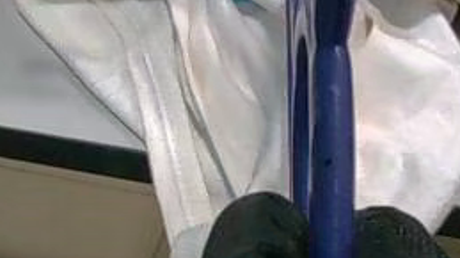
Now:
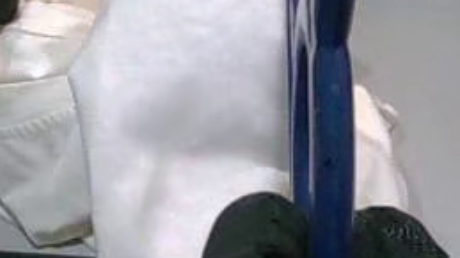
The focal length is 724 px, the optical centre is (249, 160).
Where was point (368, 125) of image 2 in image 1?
[440, 37]
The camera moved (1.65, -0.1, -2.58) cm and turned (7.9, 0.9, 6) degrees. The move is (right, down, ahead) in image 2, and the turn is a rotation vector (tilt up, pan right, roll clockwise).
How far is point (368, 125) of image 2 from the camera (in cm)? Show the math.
Match in image 1: (440, 37)
Lens distortion: small
Corrected for the turn = (440, 37) rotated by (-7.9, -0.9, -6) degrees = (417, 120)
Shift in x = 417 − 368 = 49 px
Pixels from centre = 417 − 249 = 168 px
Depth = (focal length × move right − pixels from centre × move ahead) / shift = (724 × 1.65 − 168 × (-2.58)) / 49 = (1194.6 − (-433.44)) / 49 = 1628.04 / 49 = 33.2 cm
